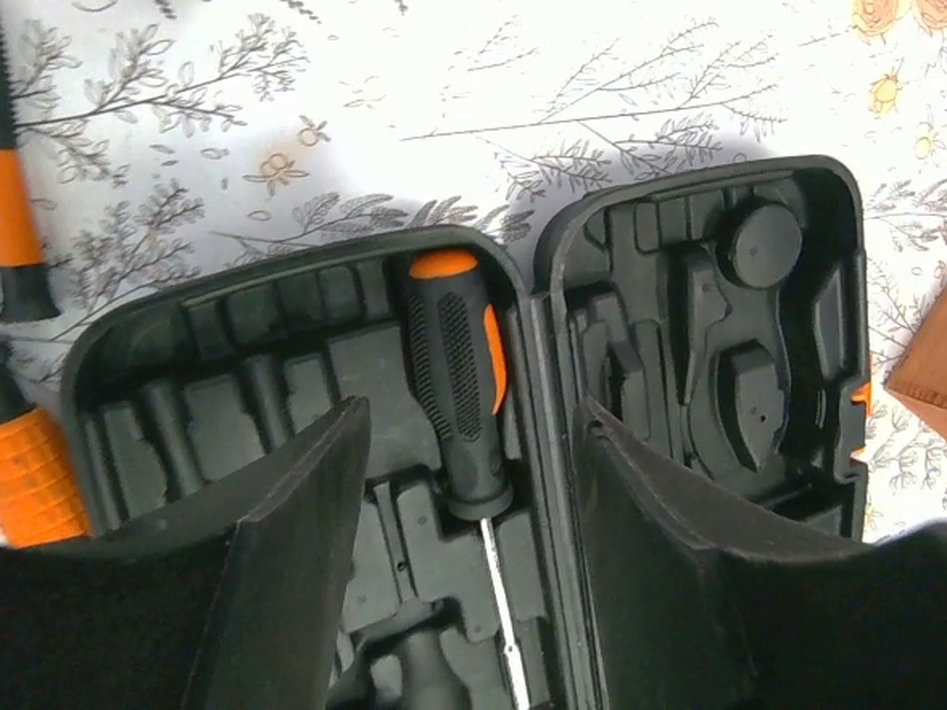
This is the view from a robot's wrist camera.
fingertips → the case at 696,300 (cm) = 13.3
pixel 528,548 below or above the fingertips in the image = below
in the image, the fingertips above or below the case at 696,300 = below
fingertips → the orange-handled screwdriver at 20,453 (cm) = 13.3
